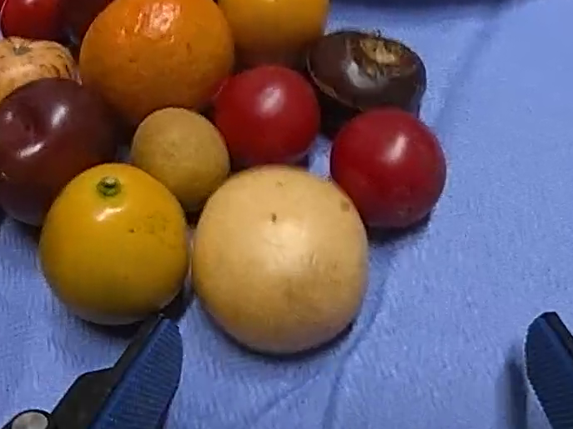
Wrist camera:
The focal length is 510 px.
how wide would u say the tan round fruit seen at (278, 245) is
(Unit: mm)

It measures about 39 millimetres.

The dark brown-red fruit seen at (51, 129) is how far from the camera? (Unit: mm)

That's 110 millimetres.

